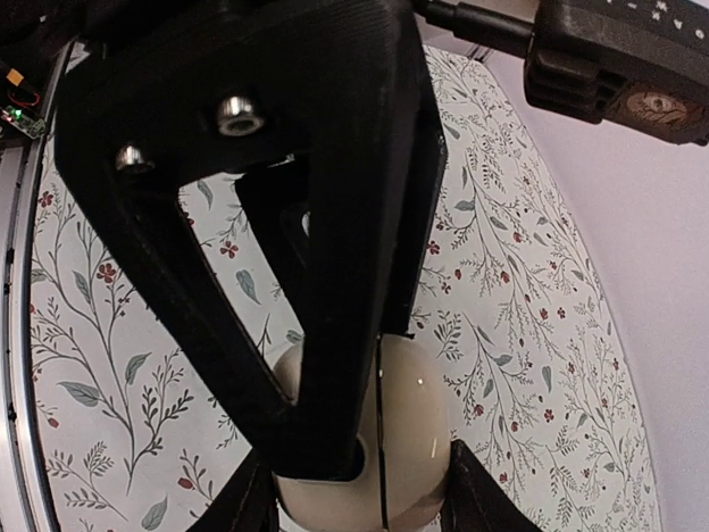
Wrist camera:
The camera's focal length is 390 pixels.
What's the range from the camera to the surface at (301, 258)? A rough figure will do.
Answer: 5 inches
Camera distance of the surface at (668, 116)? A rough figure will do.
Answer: 3 inches
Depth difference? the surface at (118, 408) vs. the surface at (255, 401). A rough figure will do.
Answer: 6 inches
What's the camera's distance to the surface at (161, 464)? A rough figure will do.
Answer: 9 inches
